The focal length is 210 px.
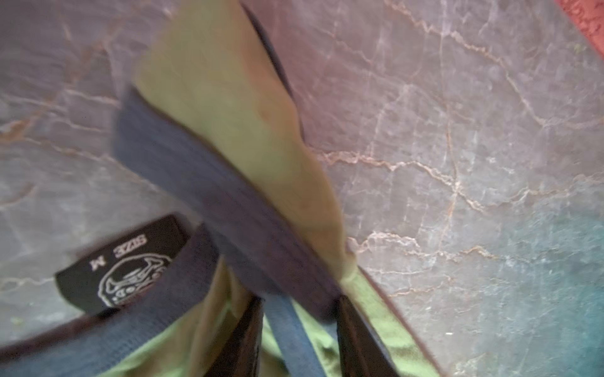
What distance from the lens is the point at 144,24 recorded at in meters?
0.074

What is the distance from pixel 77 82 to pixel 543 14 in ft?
0.801

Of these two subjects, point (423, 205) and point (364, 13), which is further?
point (423, 205)

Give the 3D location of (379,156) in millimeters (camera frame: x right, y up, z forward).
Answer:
(42, 15, 110)

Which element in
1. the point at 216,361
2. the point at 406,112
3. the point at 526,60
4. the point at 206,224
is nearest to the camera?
the point at 216,361

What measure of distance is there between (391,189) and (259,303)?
0.277 feet

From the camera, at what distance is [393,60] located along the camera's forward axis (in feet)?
0.344

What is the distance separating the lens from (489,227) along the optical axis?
0.145 metres

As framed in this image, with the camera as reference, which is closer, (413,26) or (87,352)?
(87,352)

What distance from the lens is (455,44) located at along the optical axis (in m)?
0.115

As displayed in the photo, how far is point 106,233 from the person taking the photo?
0.258ft

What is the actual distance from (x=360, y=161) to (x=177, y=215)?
0.282 ft

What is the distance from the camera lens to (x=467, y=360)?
0.523ft

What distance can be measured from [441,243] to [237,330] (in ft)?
0.416

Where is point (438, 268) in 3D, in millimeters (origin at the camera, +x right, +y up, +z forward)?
(89, -49, 135)

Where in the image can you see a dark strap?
(212, 182)

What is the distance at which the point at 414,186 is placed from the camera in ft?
0.394

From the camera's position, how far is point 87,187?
0.246 feet
